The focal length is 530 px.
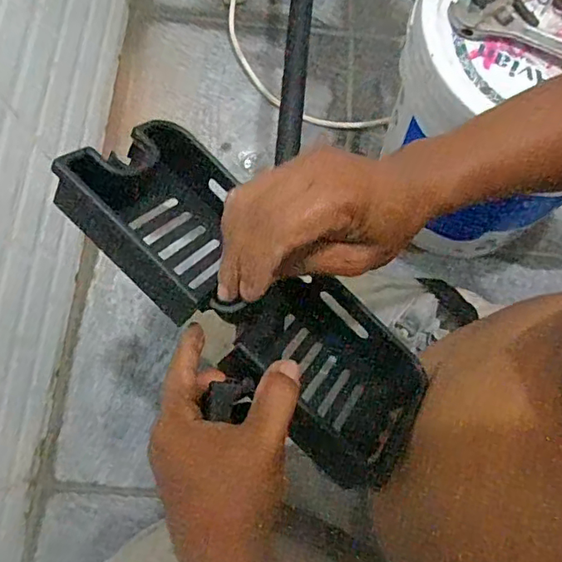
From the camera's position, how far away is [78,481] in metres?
0.703

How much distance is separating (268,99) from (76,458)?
2.069ft

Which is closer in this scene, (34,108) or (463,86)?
(463,86)

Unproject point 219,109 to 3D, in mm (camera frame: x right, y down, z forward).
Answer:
(-104, -287, 887)

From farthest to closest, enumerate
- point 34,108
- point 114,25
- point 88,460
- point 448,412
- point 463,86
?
point 114,25, point 88,460, point 34,108, point 463,86, point 448,412

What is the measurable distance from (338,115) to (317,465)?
71.8 centimetres

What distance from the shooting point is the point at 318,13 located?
0.947m

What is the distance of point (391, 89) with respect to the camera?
0.927 metres

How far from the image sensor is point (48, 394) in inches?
28.38

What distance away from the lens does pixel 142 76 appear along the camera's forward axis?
88.0cm

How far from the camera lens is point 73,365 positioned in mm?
756

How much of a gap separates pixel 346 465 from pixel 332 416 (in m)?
0.036

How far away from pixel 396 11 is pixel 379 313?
70.2cm

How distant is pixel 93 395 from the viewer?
741mm

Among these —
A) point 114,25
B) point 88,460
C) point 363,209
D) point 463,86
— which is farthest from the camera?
point 114,25

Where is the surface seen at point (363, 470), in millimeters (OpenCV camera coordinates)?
(55, 126, 352)

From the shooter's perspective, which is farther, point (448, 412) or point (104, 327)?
point (104, 327)

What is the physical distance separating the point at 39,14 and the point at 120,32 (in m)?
0.287

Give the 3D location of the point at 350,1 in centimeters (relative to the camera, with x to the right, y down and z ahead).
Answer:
(12.6, -51.0, 96.7)

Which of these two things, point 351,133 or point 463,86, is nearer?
point 463,86

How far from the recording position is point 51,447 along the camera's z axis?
71.5 cm

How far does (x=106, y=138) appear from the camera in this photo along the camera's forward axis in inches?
33.79

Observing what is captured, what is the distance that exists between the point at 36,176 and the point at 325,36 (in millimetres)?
570
